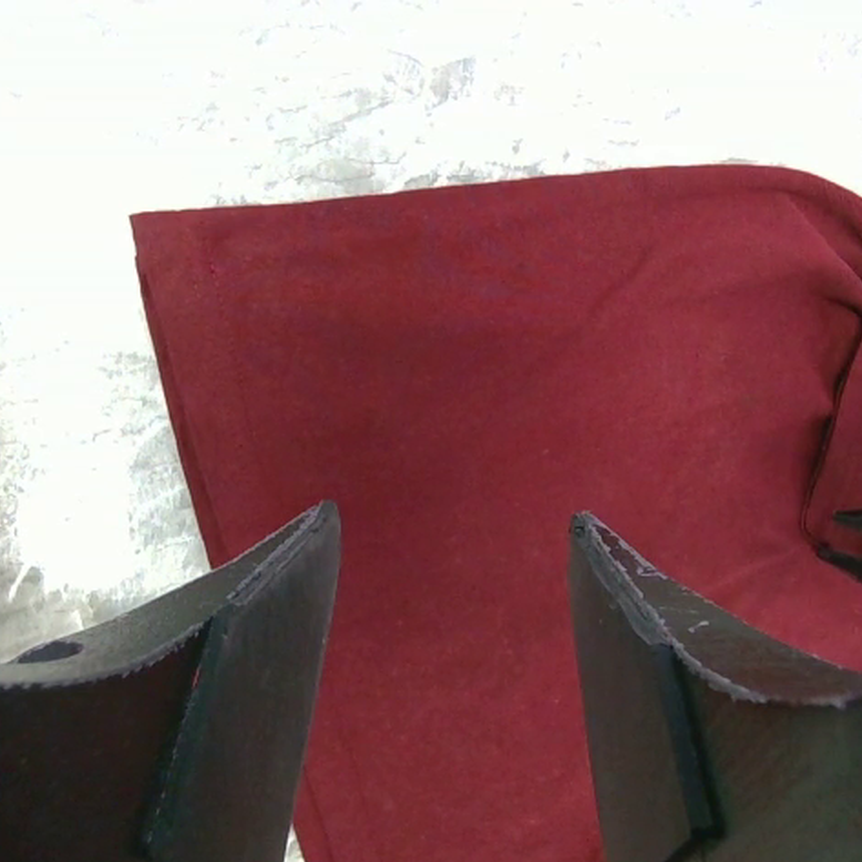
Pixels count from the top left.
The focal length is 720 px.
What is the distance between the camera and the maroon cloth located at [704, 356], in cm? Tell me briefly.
I'd say 31.6 centimetres.

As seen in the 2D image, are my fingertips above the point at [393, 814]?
Yes.

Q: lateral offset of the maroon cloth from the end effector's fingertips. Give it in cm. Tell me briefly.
10.3 centimetres to the right, more or less.

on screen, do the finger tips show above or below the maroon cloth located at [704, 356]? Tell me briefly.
The finger tips appear below the maroon cloth located at [704, 356] in the shot.

